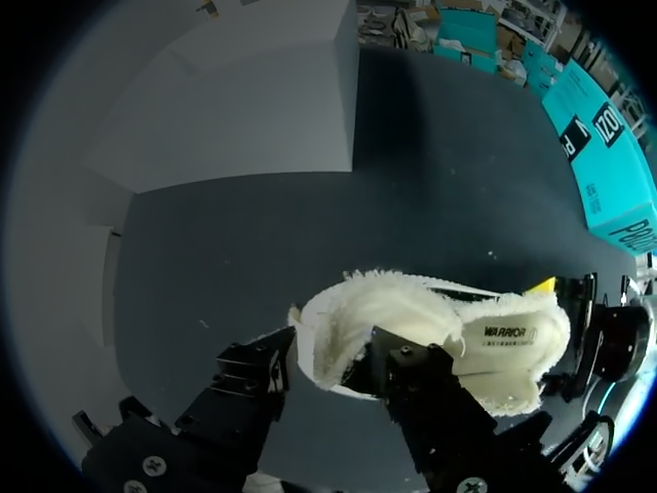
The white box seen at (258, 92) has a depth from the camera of 4.0 in.
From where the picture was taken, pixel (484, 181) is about 7.7 in away.
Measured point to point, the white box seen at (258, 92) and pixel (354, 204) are 5.2 in apart.
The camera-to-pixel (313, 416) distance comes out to 6.6 in.
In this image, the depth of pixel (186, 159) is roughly 6.7 in.
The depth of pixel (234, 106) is 4.3 in.
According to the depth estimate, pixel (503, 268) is 7.0 in from the camera.
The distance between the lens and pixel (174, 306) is 7.8 in.
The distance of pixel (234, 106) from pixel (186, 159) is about 4.1 in.
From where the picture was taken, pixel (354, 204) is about 7.9 in away.
